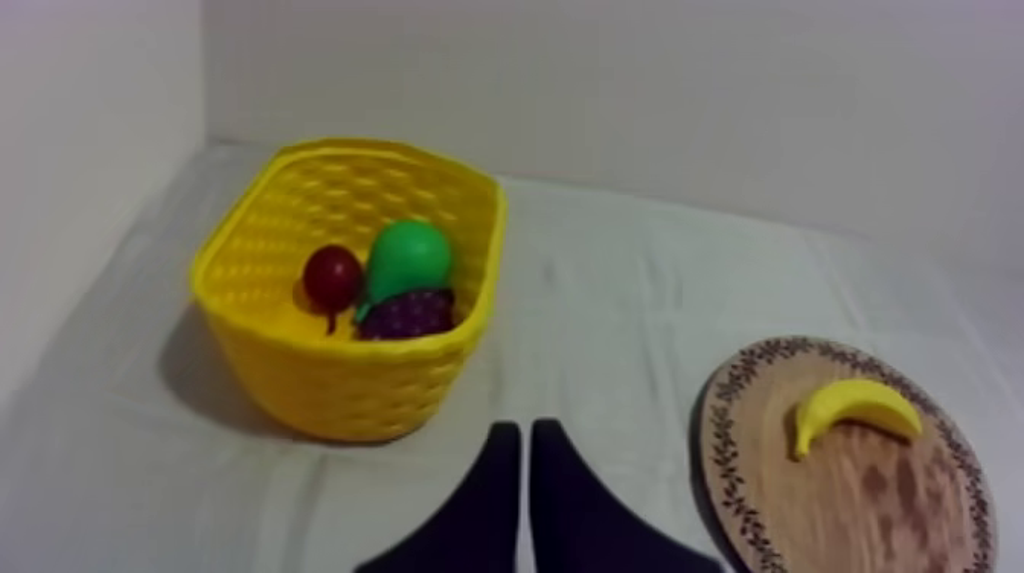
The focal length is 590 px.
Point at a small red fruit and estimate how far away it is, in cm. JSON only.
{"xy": [334, 278], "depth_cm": 42.2}
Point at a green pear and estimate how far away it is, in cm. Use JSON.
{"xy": [407, 259], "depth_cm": 43.1}
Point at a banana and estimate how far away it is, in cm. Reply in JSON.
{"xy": [854, 407], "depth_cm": 41.9}
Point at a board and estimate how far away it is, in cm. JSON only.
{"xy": [854, 509], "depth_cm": 36.3}
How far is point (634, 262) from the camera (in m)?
0.568
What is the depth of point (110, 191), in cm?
45.9
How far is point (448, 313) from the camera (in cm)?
39.7
